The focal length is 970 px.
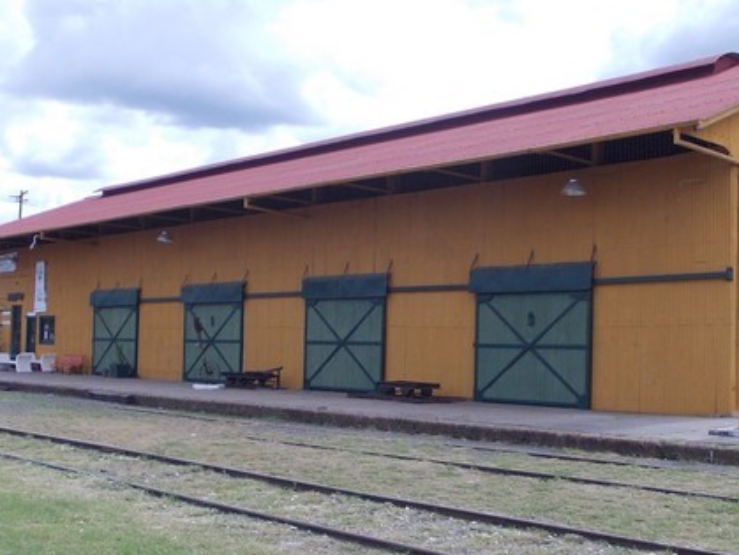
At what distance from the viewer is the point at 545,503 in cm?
935

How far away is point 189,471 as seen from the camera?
11514 mm

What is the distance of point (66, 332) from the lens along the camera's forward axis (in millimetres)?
33894

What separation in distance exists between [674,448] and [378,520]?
17.3 ft

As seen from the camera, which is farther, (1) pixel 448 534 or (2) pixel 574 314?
(2) pixel 574 314

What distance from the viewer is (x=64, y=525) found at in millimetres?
7828

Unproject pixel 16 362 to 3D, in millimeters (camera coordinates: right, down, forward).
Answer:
(-11994, 2901, 33638)

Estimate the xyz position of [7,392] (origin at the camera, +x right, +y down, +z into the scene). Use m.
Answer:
(-9.21, 2.94, 25.18)

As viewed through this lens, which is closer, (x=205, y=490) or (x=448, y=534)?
(x=448, y=534)

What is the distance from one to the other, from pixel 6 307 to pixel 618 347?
27.4 m

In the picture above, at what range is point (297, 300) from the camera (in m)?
24.5

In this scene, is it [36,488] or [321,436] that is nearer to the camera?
[36,488]

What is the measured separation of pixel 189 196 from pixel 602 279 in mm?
14458

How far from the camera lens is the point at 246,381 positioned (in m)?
24.7

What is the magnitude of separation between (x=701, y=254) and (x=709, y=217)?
0.65 m

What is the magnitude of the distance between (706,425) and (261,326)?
13.5 m

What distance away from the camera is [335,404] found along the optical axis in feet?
63.3

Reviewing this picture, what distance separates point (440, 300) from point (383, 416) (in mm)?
4578

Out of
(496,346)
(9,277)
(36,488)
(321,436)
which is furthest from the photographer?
(9,277)

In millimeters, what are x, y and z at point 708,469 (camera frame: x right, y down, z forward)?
(4050, 2298, 11390)

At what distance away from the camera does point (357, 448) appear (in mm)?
13838

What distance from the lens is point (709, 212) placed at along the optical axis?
53.6 ft

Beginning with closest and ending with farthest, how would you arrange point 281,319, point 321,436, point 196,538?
point 196,538, point 321,436, point 281,319
